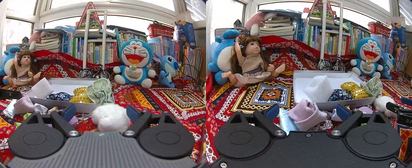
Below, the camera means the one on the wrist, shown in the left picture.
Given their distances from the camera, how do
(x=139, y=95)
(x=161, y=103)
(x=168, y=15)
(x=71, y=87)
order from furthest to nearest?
(x=168, y=15)
(x=71, y=87)
(x=139, y=95)
(x=161, y=103)

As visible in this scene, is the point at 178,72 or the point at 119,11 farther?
the point at 119,11

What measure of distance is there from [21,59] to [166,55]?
83.2 cm

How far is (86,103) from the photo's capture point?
0.762 ft

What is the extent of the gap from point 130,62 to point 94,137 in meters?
0.435

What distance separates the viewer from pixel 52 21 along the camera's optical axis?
687 millimetres

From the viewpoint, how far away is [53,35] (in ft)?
1.713

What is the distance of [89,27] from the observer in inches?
22.73

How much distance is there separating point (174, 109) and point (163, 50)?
0.469 metres

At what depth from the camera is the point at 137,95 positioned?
14.00 inches

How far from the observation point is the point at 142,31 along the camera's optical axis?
0.665 metres

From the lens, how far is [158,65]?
52.5cm

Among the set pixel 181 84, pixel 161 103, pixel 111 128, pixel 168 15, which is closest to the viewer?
pixel 111 128

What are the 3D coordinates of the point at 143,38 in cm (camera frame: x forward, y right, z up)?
(56.7, 28.2, 29.9)

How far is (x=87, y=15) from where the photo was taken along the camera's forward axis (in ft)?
1.626

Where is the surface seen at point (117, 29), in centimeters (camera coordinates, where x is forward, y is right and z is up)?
(54.2, 9.7, 33.3)

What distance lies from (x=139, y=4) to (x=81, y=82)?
0.777 metres

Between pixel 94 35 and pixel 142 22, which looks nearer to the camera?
pixel 94 35

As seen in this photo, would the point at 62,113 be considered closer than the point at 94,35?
Yes

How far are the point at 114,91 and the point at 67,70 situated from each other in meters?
0.329

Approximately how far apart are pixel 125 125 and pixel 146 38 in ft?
1.990

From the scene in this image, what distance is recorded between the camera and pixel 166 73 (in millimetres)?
427

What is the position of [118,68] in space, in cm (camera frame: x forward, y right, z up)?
(49.9, 8.9, 7.2)
